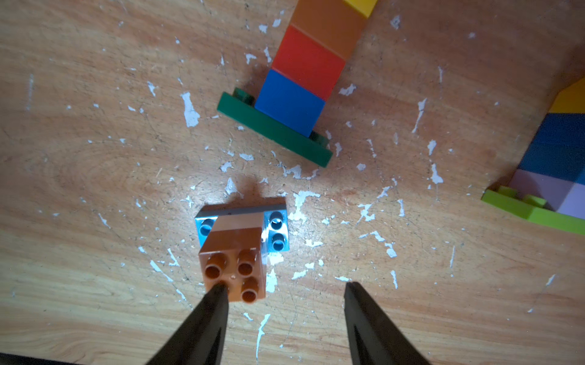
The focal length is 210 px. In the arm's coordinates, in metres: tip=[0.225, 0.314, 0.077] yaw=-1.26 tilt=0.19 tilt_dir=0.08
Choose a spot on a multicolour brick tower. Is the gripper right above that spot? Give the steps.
Multicolour brick tower: pixel (327, 23)
Spot straight below the gripper: (284, 230)
Gap right in the picture ~ 0.019 m
Gap up in the picture ~ 0.112 m
Picture right, in the arm's axes = (cos(yaw), sin(yaw)) = (cos(-1.26), sin(-1.26)) = (0.306, -0.952)
Picture up, in the arm's axes = (-sin(yaw), cos(yaw)) = (0.952, 0.306)
Move = gap right * picture right + gap up * picture up = 0.019 * (0.306, -0.952) + 0.112 * (0.952, 0.306) = (0.112, 0.016) m
Target = tip + move = (0.225, 0.314) + (0.112, 0.016) = (0.337, 0.330) m
Distance to move = sqrt(0.112**2 + 0.016**2) = 0.113 m
Lined up (within 0.02 m)? 0.113 >= 0.02, so no
